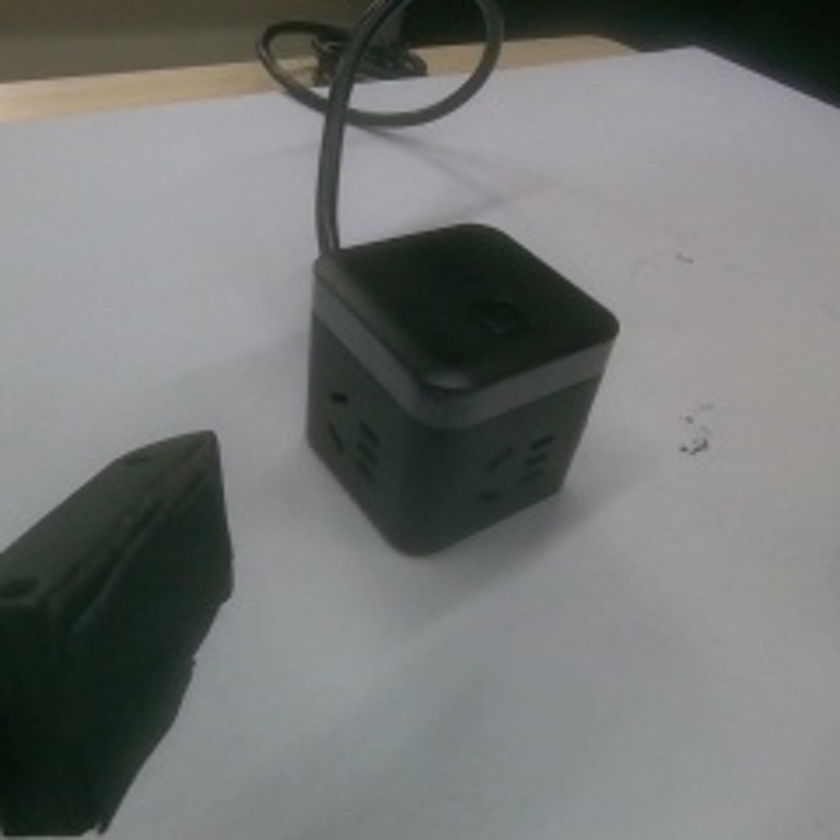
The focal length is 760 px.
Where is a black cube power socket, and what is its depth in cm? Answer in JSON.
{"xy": [463, 341], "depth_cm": 16.9}
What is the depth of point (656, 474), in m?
0.235
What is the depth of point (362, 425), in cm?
18.6
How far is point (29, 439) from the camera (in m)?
0.204
